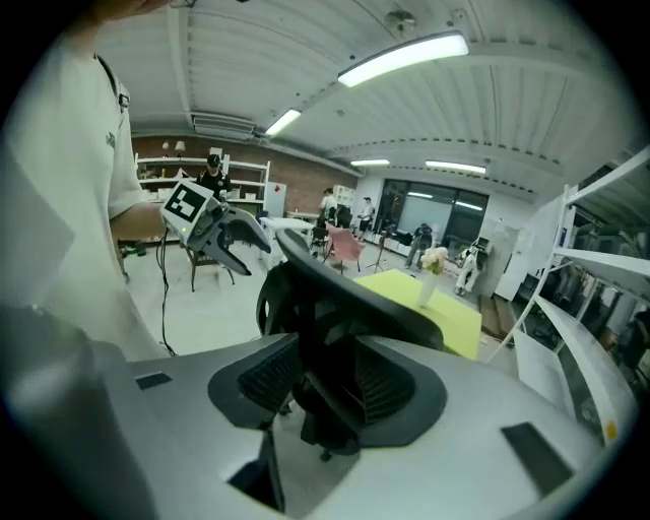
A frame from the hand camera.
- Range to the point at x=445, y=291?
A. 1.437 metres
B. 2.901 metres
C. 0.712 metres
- B. 2.901 metres
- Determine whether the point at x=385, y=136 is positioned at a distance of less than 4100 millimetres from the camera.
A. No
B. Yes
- B. Yes
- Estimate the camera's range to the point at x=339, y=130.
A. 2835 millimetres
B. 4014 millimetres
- A. 2835 millimetres
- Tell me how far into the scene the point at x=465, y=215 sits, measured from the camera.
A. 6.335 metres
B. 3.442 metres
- B. 3.442 metres
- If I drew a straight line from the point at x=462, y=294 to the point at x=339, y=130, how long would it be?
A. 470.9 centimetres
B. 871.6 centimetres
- A. 470.9 centimetres
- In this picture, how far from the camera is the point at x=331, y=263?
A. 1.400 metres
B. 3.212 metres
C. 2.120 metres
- B. 3.212 metres
